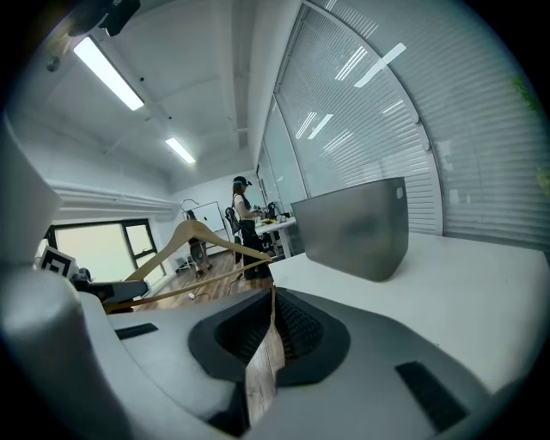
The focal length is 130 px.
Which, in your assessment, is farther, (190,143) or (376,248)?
(190,143)

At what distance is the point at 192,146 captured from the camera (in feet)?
10.52

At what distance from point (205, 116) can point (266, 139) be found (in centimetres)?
179.8

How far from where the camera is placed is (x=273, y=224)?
1703mm

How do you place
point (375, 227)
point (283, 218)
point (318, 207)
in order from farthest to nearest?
point (283, 218), point (318, 207), point (375, 227)

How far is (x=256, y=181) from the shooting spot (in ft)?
14.57

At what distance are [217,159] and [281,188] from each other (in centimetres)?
345.0

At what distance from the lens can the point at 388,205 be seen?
218 millimetres

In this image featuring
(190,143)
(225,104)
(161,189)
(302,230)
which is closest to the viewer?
(302,230)

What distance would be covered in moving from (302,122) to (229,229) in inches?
144.56

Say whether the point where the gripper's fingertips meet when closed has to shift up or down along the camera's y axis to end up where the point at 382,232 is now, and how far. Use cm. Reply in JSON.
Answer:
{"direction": "up", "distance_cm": 2.8}

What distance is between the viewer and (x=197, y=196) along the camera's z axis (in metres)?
4.06

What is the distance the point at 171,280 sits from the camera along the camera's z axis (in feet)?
9.12

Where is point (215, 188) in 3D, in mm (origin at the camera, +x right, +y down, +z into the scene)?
(-2066, -1109, 4183)

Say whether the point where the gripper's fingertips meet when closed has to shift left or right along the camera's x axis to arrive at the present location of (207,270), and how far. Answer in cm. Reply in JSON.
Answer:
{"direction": "left", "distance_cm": 170.1}

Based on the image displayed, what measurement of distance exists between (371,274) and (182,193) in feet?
17.19

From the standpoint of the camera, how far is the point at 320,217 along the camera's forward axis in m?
0.38

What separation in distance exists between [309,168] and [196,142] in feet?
12.17

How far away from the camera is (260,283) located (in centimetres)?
183.2

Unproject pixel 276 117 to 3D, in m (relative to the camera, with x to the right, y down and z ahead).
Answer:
(0.014, -1.373, 1.457)

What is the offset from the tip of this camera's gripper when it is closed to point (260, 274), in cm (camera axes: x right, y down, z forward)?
(-21.8, 79.1, 183.6)

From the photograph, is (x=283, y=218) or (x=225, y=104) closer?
(x=283, y=218)

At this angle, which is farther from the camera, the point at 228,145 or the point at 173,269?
the point at 228,145

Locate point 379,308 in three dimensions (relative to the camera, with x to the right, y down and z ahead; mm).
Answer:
(210, 176, 190)

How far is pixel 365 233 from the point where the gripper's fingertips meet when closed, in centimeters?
26.9

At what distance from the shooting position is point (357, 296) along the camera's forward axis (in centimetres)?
24.9

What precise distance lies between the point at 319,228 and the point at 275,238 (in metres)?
2.26
